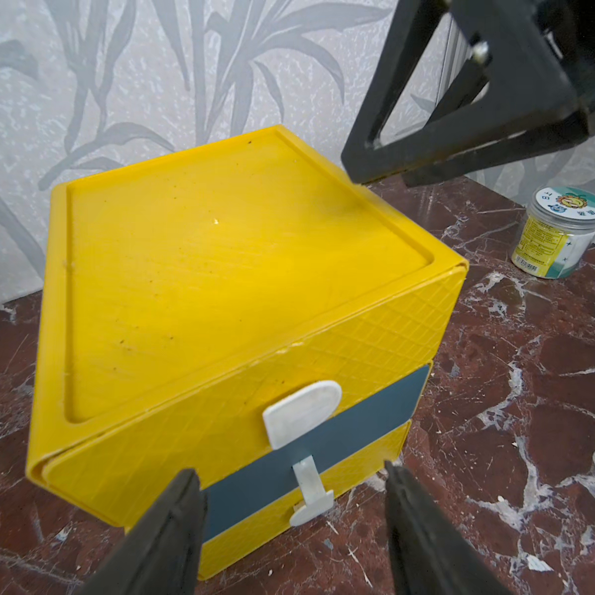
<question>If I wanted my jaws lined up with the yellow case near x=239, y=279, how far would I slide sideways?</question>
<answer>Left by 1.0 inches.</answer>
<question>Vertically, in the tool's frame, how far is it from the tool tip's line to the yellow case near x=239, y=279?</question>
<answer>Up by 0.9 inches.</answer>
<question>what's the forward distance to the yellow case near x=239, y=279 from the fingertips along the gripper's pointing direction</question>
<answer>3.3 inches.</answer>
